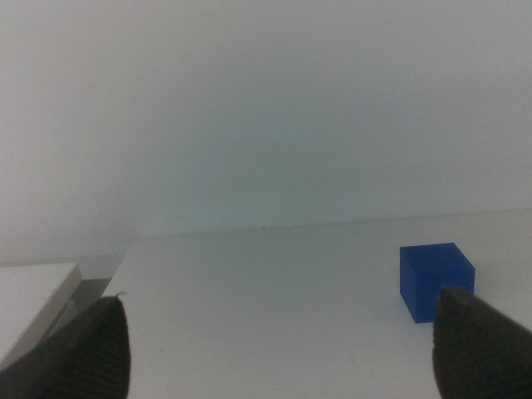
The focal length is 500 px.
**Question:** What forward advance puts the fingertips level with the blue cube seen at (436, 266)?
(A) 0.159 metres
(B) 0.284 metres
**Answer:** (B) 0.284 metres

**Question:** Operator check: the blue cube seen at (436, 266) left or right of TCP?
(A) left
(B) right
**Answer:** (B) right

